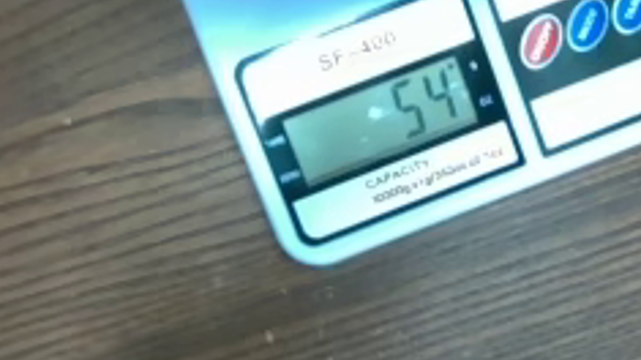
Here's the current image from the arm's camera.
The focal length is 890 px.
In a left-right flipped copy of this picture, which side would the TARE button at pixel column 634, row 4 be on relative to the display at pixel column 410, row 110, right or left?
Left

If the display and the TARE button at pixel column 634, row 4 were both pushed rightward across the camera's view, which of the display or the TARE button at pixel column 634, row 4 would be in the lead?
The TARE button

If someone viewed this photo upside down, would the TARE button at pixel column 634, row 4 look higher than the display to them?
No

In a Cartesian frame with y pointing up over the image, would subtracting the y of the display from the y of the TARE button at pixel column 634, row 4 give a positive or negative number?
Positive

